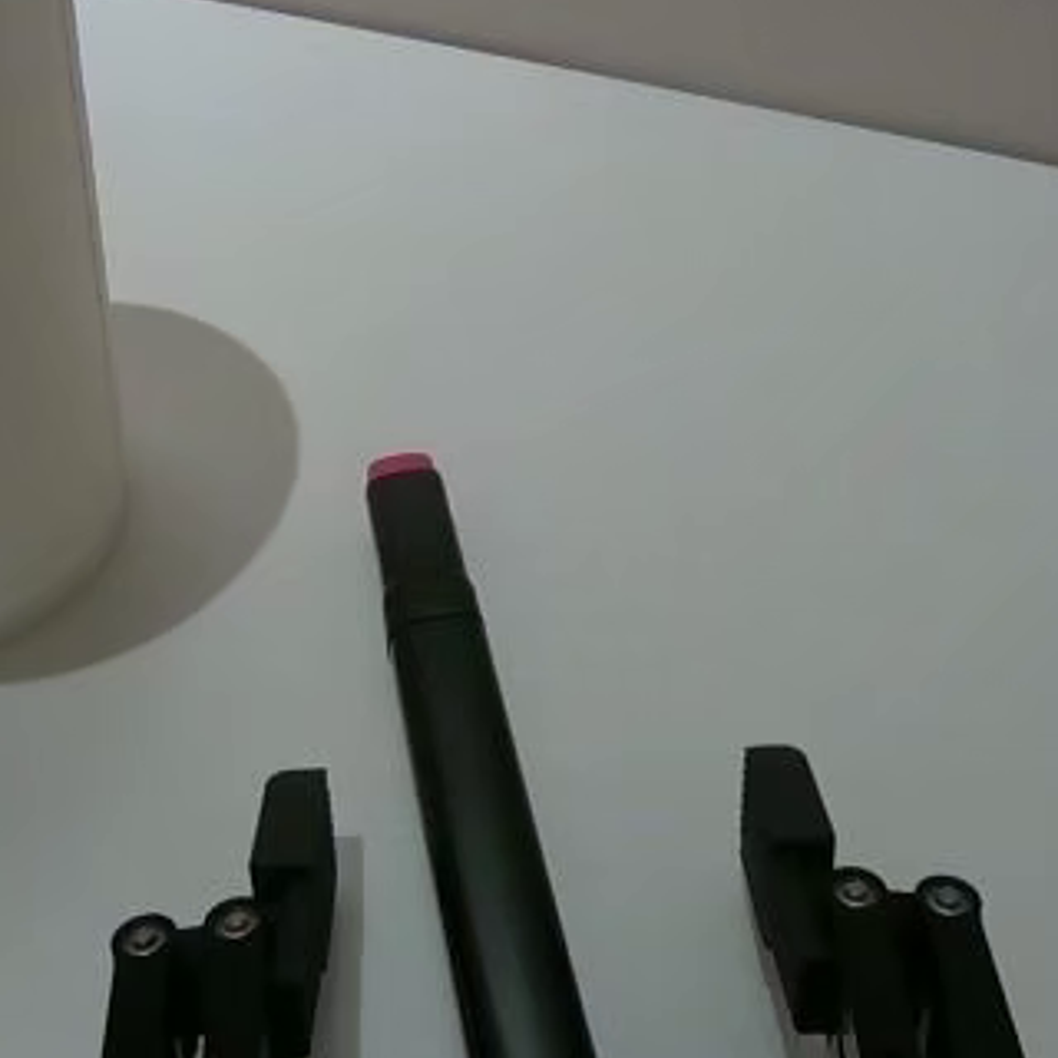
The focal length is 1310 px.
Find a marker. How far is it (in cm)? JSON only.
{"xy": [520, 1003], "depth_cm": 17.0}
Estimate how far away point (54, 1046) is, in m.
0.183
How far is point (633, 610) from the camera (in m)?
0.238
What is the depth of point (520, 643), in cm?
23.2
